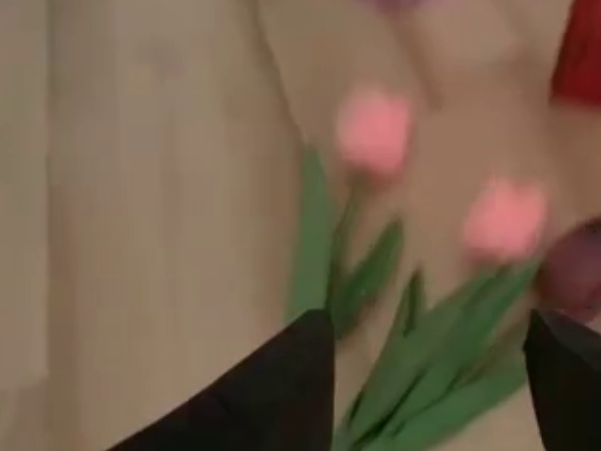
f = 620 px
i need the depth for point <252, 212>
Measure in inches. Tell me briefly.
Somewhere near 12.2 in.
Is point <41, 150> further back in the scene than point <594, 375>? True or false?
true
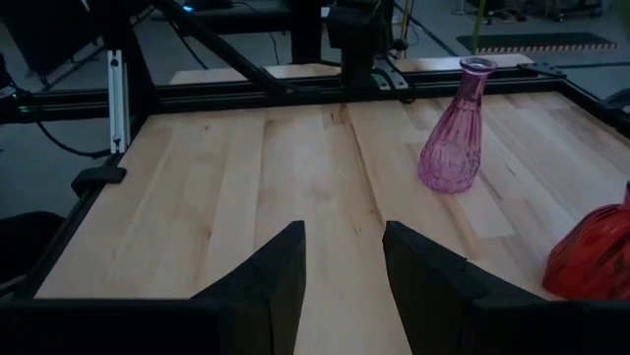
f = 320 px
i need the depth for point <540, 115>
Measure in inches. Tell me briefly.
Somewhere near 19.8 in.
Is point <64, 118> further back in the scene than point <444, 231>? True or false?
true
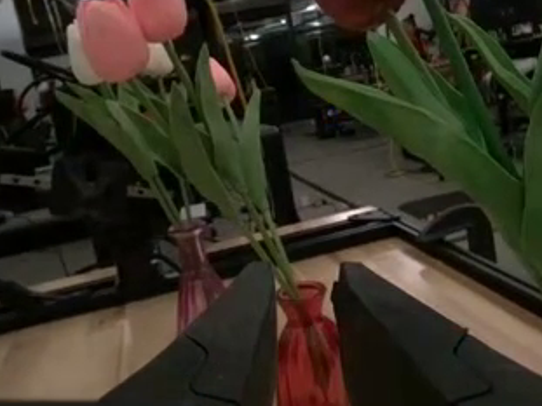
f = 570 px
i need the depth for point <518, 46>
Measure in inches. Tell me briefly.
Somewhere near 179.4 in.
Is point <58, 312> further back in the scene than point <502, 6>? True or false?
false
